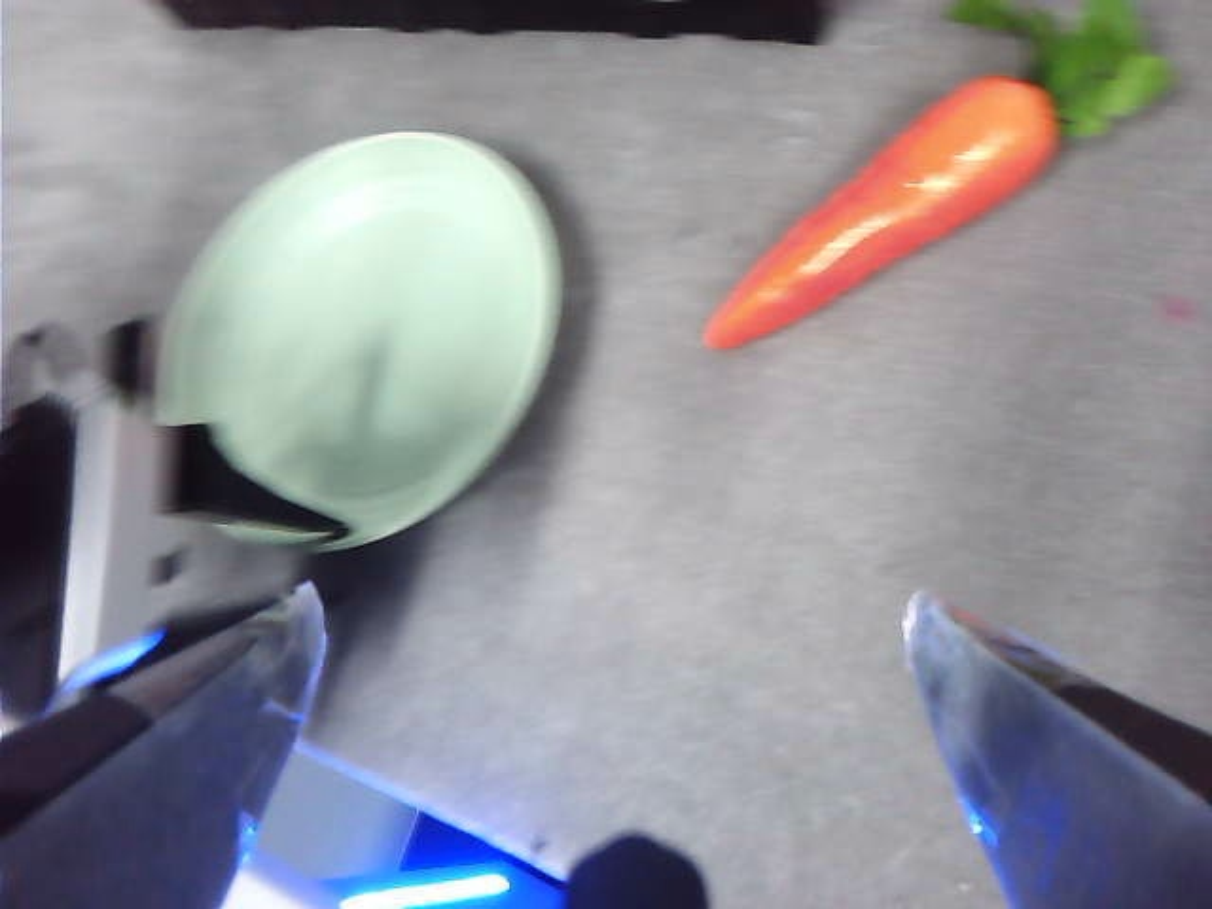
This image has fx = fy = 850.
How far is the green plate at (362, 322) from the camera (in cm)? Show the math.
True span ≈ 20.0 cm
Edges: (327, 550), (386, 134)
Apparent span = √((386 - 327)² + (550 - 134)²) = 420 px
Distance from the camera = focal length × true span / apparent span = 850 × 20.0 / 420 = 40.5 cm
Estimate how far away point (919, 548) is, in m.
0.301
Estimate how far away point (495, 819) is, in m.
0.324
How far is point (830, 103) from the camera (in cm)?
36.2
